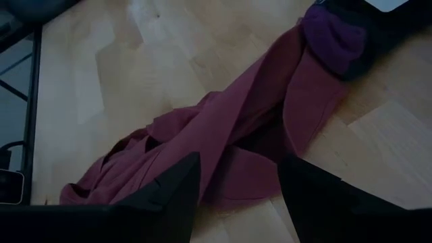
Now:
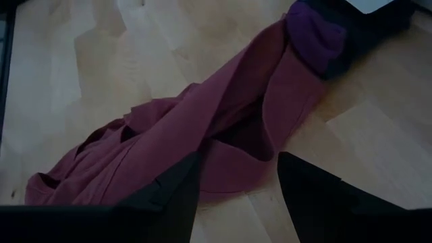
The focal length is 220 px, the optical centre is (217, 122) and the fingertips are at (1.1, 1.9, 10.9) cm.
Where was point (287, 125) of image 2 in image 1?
[309, 129]
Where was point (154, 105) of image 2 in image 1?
[175, 115]
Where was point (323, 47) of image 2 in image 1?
[343, 49]
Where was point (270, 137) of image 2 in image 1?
[292, 142]
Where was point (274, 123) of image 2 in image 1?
[295, 128]
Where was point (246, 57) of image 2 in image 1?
[265, 64]
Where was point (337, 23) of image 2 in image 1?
[356, 24]
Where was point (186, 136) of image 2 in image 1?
[210, 145]
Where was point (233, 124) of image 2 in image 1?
[254, 131]
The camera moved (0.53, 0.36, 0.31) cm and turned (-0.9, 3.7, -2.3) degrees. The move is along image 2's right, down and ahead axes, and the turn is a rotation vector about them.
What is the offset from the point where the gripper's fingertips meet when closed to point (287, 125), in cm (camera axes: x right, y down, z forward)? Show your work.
Match in image 1: (309, 129)
Lens distortion: small
Corrected for the turn = (309, 129) rotated by (0.9, -3.7, 2.3) degrees = (292, 129)
Parallax in x = 292 - 287 = 5 px, too small to triangulate
Estimated depth ≈ 17.6 cm
Right of the camera = (x - centre x) · depth / focal length = (287 - 217) · 17.6 / 220 = 5.6 cm
Down from the camera = (y - centre y) · depth / focal length = (125 - 122) · 17.6 / 220 = 0.2 cm
From the fingertips = (right, down, depth) - fingertips = (5.6, 0.2, 17.6) - (1.1, 1.9, 10.9) = (4.5, -1.7, 6.7) cm
If I closed now, would that point be between the fingertips? no
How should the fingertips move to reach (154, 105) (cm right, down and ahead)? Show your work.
Match in image 1: (175, 115)
Lens distortion: small
Corrected for the turn = (175, 115) rotated by (0.9, -3.7, 2.3) degrees = (160, 109)
Parallax in x = 160 - 154 = 6 px, too small to triangulate
Estimated depth ≈ 17.9 cm
Right of the camera = (x - centre x) · depth / focal length = (154 - 217) · 17.9 / 220 = -5.1 cm
Down from the camera = (y - centre y) · depth / focal length = (105 - 122) · 17.9 / 220 = -1.4 cm
From the fingertips = (right, down, depth) - fingertips = (-5.1, -1.4, 17.9) - (1.1, 1.9, 10.9) = (-6.2, -3.3, 7.0) cm
If I closed now, would that point be between the fingertips? no
